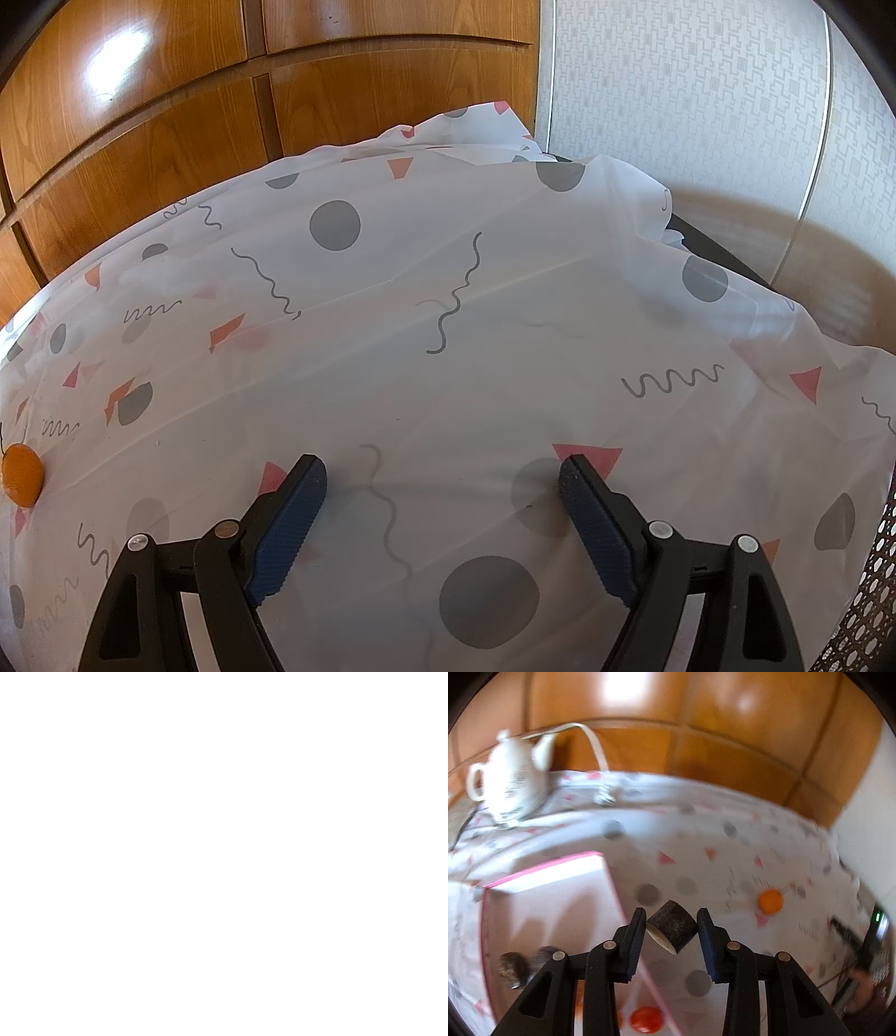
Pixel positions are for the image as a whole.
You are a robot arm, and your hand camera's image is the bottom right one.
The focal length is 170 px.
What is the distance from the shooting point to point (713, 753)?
0.328 meters

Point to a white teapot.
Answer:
[510,779]

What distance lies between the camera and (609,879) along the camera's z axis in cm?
17.0

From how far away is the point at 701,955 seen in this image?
0.167m

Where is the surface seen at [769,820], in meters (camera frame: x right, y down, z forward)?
(0.229, -0.107, 0.341)

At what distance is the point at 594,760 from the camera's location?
1.020 feet

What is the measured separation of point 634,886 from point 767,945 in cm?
19.0

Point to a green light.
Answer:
[877,916]

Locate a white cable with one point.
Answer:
[594, 745]

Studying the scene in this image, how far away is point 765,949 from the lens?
0.598 ft

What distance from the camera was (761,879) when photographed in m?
0.264

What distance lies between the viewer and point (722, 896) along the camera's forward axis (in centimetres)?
22.4

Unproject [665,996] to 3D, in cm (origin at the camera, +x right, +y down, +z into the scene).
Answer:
(-0.5, 12.5, 13.1)

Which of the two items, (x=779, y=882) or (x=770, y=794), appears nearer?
(x=779, y=882)

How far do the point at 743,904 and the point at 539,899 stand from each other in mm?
268

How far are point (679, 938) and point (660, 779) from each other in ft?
1.138

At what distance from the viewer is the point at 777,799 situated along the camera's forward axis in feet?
1.408

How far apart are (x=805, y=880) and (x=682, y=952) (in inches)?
12.38

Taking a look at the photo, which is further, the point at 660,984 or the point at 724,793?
the point at 724,793

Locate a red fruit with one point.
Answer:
[646,1019]

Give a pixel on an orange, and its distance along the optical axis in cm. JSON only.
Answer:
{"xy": [770, 901], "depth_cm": 21.3}
